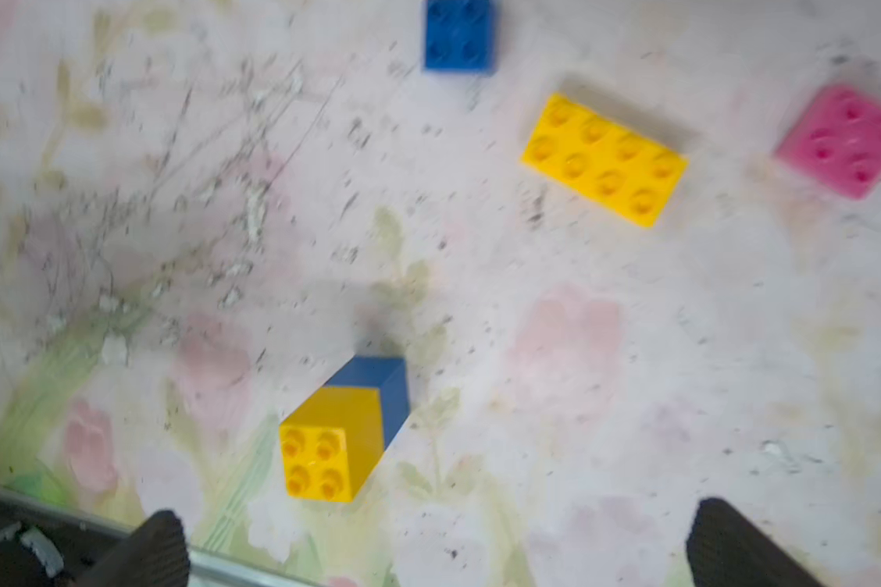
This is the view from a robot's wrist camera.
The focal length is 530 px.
Seen from the wrist camera, if a straight sideways move brings the gripper against the pink square brick near (849, 136), which side of the pink square brick near (849, 136), right or left, stays untouched?

Right.

If someone looked at this image through the back of the sheet, on which side of the pink square brick near (849, 136) would they see the small blue brick near (458, 13), left or right?

Right.

Calling sorted(objects, key=lambda o: o.y) on pixel coordinates with y pointing down, which is last, the pink square brick near (849, 136) or the small blue brick near (458, 13)?

The pink square brick.

